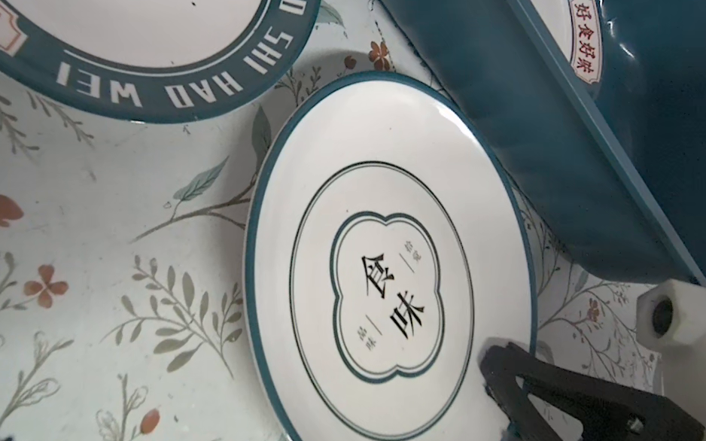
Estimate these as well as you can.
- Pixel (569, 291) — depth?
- Maybe 38.2 centimeters.
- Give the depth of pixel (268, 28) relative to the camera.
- About 20.4 centimeters.
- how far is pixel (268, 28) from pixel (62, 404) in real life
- Straight line: 15.2 centimeters.
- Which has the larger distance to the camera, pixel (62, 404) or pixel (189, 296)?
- Pixel (189, 296), by depth.
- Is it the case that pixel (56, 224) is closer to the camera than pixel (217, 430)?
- Yes
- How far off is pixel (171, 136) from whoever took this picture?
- It's about 18.1 centimeters away.
